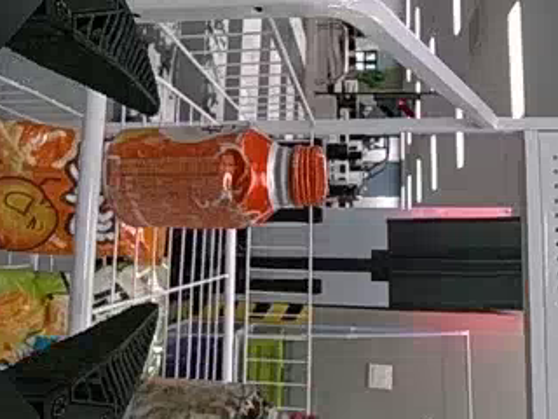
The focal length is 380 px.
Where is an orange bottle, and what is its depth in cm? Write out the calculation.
Pixel: (194, 178)
Edge pixels: (105, 177), (325, 177)
Size in the image = 325 - 105 = 220 px
Real size: about 12.9 cm
Distance from the camera = focal length * real size / size in the image = 380 * 12.9 / 220 = 22.3 cm
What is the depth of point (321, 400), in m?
2.019
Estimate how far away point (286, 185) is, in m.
0.222
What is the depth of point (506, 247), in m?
1.309
